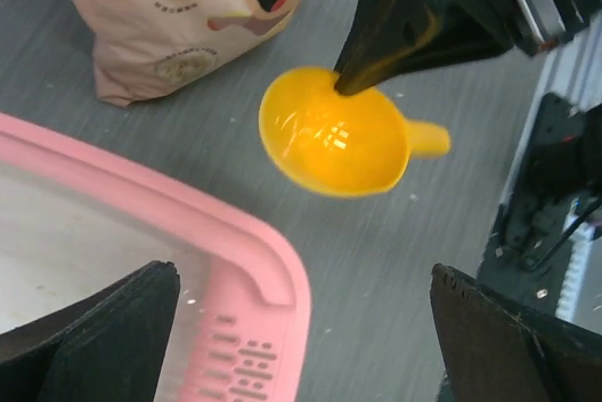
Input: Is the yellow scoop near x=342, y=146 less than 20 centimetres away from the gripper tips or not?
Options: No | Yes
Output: Yes
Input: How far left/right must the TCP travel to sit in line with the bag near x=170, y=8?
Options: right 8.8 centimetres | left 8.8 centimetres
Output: left 8.8 centimetres
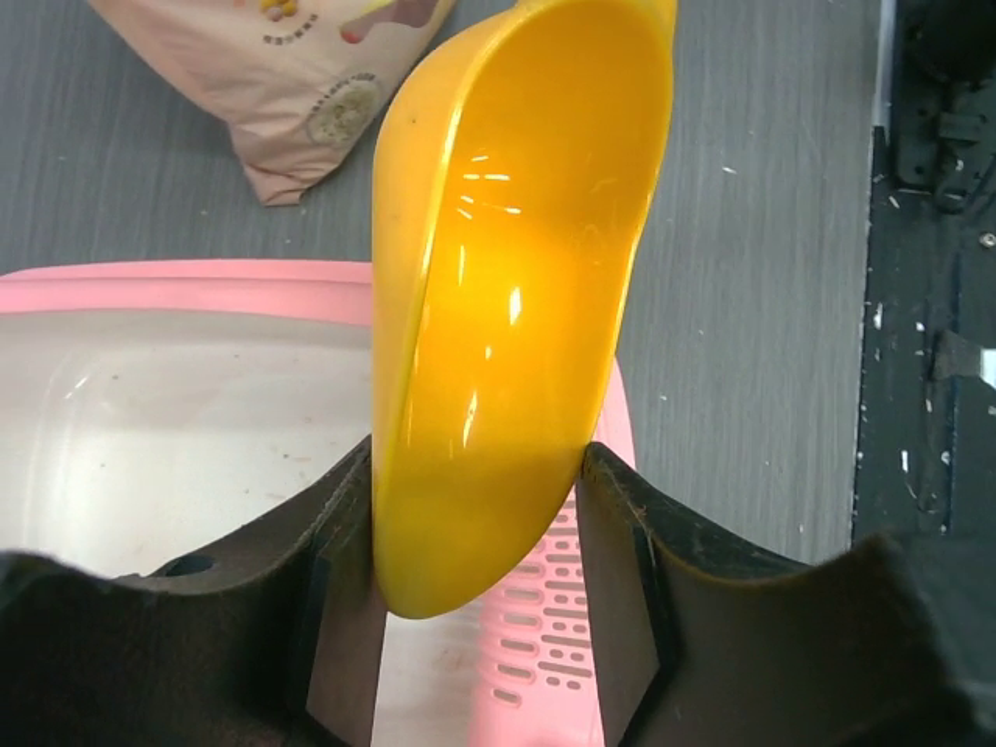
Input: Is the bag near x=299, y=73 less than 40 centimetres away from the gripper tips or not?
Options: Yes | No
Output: Yes
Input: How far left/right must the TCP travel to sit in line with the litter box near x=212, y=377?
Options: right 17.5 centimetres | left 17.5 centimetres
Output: left 17.5 centimetres
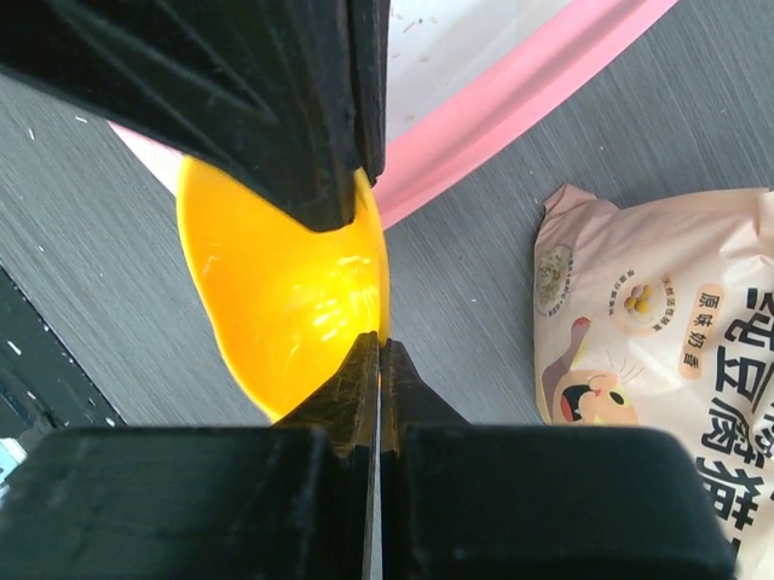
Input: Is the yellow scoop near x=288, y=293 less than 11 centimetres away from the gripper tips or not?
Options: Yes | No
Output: Yes
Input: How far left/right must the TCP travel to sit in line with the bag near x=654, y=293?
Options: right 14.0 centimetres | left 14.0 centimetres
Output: right 14.0 centimetres
